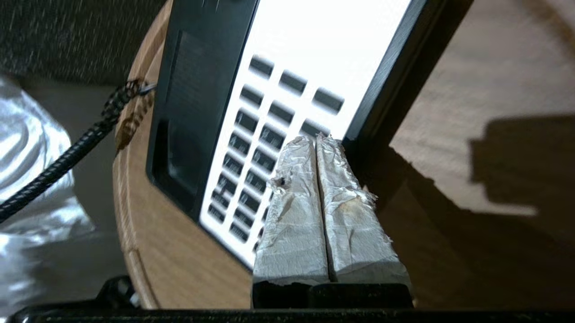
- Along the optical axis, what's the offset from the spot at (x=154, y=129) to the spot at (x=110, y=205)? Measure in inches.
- 15.2 inches
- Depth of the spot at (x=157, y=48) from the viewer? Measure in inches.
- 10.5 inches
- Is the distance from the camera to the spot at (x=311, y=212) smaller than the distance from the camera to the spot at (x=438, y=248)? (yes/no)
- yes
